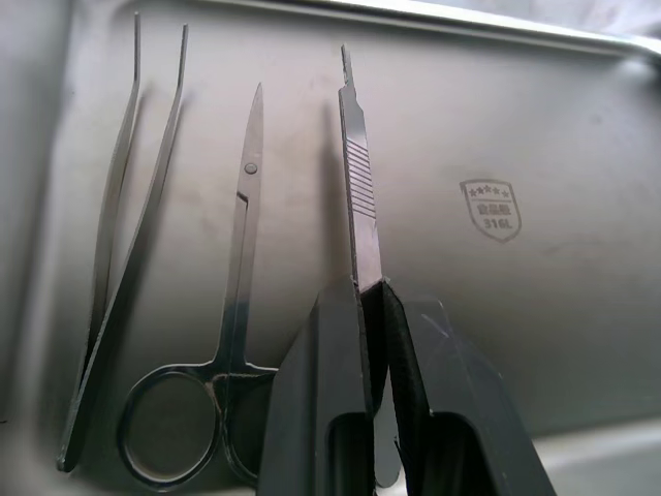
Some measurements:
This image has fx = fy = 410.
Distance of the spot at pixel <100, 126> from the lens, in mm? 121 mm
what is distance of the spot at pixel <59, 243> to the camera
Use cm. 10 cm
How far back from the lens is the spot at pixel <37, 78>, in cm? 11 cm
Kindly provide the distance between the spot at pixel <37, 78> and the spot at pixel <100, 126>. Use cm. 2 cm
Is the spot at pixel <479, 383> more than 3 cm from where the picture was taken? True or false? True
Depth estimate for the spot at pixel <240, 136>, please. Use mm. 137 mm
